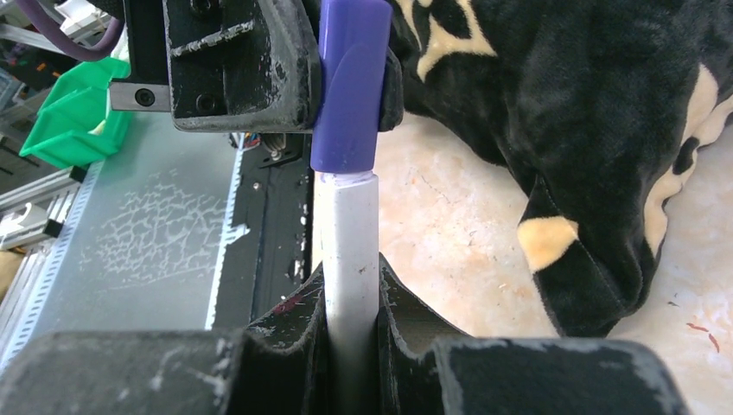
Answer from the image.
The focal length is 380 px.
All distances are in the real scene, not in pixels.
<question>Any idea how far pixel (x=641, y=233) is from pixel (x=168, y=118)?</question>
<answer>74.5 cm.</answer>
<question>Is pixel (x=179, y=106) more remote from the camera than pixel (x=641, y=233)?</question>
<answer>No.</answer>
<question>Estimate the distance that separates pixel (x=514, y=164) and pixel (x=604, y=130).</question>
<answer>9.9 cm.</answer>
<question>Determine whether pixel (x=168, y=118) is positioned at a distance of less than 50 cm from the camera.</question>
<answer>No.</answer>
<question>Between pixel (x=514, y=164) and pixel (x=228, y=371), which is nearer the lens?</question>
<answer>Pixel (x=228, y=371).</answer>
<question>I need to know if pixel (x=604, y=130) is closer than 40 cm to the camera.</question>
<answer>Yes.</answer>
